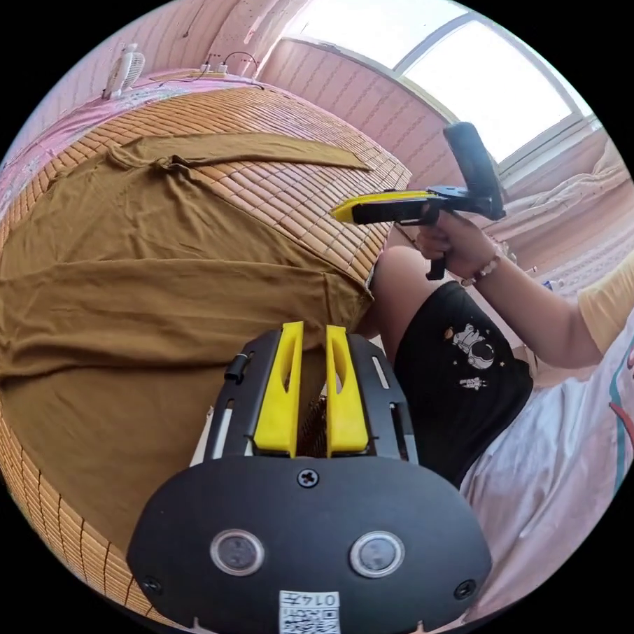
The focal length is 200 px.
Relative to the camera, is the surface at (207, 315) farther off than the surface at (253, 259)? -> no
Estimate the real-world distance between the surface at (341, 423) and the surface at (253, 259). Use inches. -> ~7.4 in
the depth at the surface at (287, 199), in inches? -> ~10.3 in
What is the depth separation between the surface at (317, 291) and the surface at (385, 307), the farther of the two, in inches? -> ~3.4 in
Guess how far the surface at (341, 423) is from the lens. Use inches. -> ~2.6 in
